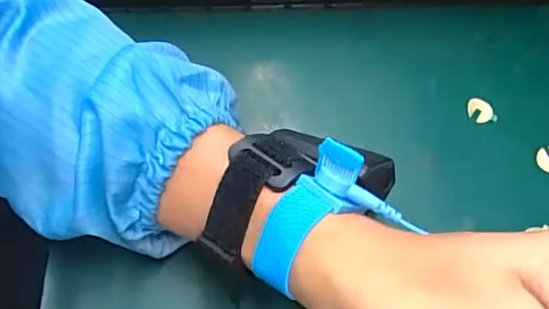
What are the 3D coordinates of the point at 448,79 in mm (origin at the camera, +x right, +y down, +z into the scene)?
(120, -52, 362)

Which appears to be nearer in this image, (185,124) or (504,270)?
(504,270)

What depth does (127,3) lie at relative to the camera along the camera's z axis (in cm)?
38.2

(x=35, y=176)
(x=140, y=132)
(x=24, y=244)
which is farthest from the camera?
(x=24, y=244)

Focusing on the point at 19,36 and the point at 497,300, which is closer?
the point at 497,300

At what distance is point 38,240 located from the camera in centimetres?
44.8

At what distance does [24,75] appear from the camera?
0.902 feet

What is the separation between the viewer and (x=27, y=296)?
1.437ft

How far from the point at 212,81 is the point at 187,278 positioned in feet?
0.35

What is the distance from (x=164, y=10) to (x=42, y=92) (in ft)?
0.48

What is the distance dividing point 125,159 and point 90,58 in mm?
66

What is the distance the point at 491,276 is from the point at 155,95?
0.17 metres

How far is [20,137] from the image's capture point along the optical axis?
0.27 meters

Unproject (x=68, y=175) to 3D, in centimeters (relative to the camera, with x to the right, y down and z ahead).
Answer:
(-10.4, 1.0, 27.3)

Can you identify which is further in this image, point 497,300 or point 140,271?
point 140,271

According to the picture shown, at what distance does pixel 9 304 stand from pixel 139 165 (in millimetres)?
260

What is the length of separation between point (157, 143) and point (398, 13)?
22.3 centimetres

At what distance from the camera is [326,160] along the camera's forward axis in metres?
0.23

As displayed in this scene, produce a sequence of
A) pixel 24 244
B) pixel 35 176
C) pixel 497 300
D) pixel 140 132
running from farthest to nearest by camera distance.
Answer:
pixel 24 244 > pixel 35 176 > pixel 140 132 > pixel 497 300

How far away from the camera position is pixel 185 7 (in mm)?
390

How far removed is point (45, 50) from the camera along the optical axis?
0.920 feet

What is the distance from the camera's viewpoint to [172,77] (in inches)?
10.28

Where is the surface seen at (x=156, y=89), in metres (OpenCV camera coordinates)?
(-0.056, -0.031, 0.256)
